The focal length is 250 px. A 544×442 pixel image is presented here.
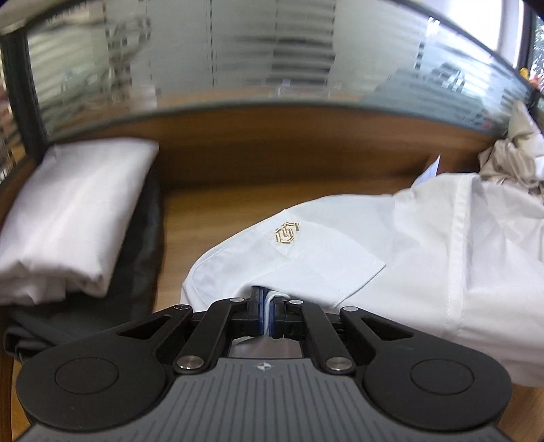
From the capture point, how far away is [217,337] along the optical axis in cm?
7.2

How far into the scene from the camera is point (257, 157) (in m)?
0.418

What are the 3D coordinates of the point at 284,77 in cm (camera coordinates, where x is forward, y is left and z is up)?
(34.0, -2.1, 22.7)

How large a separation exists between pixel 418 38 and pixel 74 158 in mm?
579

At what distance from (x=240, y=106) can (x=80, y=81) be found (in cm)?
26.5

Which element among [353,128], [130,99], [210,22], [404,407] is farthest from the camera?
[353,128]

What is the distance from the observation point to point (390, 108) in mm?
395

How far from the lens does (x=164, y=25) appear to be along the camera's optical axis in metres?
0.248

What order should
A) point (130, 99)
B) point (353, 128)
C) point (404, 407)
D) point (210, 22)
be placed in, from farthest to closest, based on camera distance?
point (353, 128)
point (130, 99)
point (210, 22)
point (404, 407)

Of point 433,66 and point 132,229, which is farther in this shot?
point 433,66

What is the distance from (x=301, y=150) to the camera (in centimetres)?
42.2

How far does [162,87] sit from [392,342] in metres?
0.398

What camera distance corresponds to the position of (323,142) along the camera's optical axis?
419mm

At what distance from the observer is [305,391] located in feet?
0.164

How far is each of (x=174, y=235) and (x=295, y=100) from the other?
272 mm

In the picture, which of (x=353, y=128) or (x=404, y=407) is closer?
(x=404, y=407)

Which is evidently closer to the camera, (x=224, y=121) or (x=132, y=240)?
(x=132, y=240)

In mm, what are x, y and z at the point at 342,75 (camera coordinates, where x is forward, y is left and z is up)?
(348, -115, 243)

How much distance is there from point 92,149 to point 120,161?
0.068m

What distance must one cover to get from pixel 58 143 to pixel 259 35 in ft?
1.156

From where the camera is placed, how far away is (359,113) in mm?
390

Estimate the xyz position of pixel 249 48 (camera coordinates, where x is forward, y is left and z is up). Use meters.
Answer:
(0.299, 0.031, 0.256)

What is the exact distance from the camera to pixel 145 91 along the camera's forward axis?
310mm
